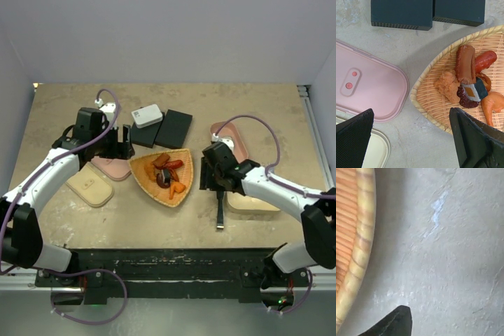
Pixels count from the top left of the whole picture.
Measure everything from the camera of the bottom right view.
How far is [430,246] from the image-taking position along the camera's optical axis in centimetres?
19.5

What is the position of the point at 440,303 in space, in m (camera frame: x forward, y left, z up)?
(0.203, -0.014, -0.033)

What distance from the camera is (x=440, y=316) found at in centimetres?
20.5

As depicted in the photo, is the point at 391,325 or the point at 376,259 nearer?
the point at 391,325

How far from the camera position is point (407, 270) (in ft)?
0.667

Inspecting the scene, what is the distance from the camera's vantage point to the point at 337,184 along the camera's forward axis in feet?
0.604

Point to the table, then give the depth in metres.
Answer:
[460,196], 0.183 metres

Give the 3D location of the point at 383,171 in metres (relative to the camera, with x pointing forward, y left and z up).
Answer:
(0.192, 0.020, 0.046)

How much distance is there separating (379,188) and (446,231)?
46 millimetres

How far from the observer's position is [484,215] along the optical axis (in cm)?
18.2

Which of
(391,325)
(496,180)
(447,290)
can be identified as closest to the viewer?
(391,325)

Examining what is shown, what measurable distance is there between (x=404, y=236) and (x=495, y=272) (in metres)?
0.059

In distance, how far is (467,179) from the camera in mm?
180

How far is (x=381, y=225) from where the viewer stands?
0.200m

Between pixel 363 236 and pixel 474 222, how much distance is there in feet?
0.205

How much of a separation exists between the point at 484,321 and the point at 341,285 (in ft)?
0.290

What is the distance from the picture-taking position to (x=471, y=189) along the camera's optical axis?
0.593 ft

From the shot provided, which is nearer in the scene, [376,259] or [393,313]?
[393,313]
